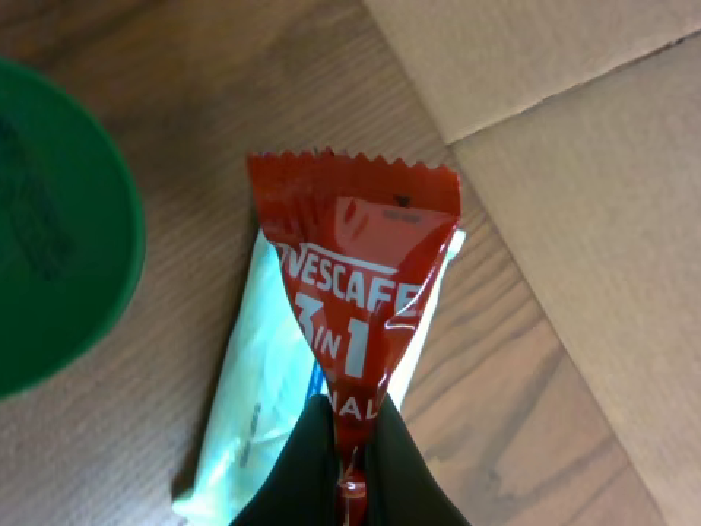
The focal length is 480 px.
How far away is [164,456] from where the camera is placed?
0.566 feet

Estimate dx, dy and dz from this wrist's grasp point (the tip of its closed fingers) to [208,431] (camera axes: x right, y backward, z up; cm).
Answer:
(-4.8, -7.0, -2.5)

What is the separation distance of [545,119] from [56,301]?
0.166 meters

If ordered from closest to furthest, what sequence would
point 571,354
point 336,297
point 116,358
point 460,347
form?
1. point 336,297
2. point 116,358
3. point 460,347
4. point 571,354

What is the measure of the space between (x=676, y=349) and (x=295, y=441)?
7.25 inches

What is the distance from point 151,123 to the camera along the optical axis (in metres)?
0.173

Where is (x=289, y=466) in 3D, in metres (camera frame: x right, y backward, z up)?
(-0.008, -0.065, -0.028)

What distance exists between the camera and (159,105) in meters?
0.175

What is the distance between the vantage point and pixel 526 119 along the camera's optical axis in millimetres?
182

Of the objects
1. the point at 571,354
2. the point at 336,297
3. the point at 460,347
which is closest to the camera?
the point at 336,297

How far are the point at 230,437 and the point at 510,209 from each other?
0.505 feet

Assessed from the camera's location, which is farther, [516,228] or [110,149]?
[516,228]

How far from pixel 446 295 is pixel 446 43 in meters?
0.109

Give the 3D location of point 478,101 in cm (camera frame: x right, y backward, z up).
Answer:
(5.3, -19.6, 6.7)

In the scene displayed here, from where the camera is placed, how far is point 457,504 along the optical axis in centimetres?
22.0

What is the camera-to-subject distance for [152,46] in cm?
17.4

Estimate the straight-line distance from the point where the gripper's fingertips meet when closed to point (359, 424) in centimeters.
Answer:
2.2

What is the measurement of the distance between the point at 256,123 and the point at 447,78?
83 millimetres

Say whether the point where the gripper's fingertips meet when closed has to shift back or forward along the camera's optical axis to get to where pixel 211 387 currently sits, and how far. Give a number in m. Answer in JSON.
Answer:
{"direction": "forward", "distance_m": 0.083}

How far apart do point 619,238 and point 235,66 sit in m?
0.163

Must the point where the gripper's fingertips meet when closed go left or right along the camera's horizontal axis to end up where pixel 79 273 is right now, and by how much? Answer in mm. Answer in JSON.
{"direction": "left", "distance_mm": 48}

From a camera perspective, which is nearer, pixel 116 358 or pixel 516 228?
pixel 116 358

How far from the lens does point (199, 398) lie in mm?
177

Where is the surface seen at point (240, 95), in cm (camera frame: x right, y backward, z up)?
(-4.4, -18.7, 6.6)

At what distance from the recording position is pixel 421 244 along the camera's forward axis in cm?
7.7

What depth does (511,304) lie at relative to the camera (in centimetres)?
23.7
